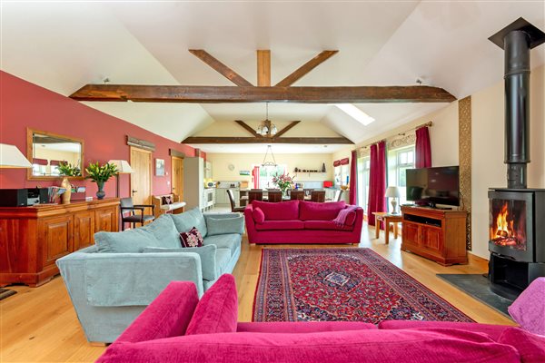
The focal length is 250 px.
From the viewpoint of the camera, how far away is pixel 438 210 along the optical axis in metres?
3.83

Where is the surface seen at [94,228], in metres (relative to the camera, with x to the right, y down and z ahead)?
(-2.68, 0.70, 3.82)

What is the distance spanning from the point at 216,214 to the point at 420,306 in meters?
3.08

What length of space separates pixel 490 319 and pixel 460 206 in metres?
2.13

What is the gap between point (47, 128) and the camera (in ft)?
11.7

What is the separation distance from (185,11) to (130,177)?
3.97 meters

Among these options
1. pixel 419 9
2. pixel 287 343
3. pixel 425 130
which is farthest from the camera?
pixel 425 130

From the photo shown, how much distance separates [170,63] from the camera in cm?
449

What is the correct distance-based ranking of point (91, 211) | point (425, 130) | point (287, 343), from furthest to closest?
point (425, 130) → point (91, 211) → point (287, 343)

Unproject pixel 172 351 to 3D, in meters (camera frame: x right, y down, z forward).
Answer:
(-0.24, 0.40, 0.60)

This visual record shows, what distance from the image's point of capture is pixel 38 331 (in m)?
2.11

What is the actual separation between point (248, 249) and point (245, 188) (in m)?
7.09

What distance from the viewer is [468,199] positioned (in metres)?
3.85

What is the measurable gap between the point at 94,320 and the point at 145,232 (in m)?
0.76

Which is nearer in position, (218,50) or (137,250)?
(137,250)

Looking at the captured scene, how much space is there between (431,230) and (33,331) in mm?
4838

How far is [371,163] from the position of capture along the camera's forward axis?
6.90m

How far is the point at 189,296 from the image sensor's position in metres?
1.07

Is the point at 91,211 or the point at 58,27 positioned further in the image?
the point at 91,211

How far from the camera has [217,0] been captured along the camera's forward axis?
2.83 metres

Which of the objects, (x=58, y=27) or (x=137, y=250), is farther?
(x=58, y=27)

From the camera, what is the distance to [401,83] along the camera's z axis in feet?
14.6

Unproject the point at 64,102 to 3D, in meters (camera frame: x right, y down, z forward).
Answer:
(-3.14, -1.20, 3.84)
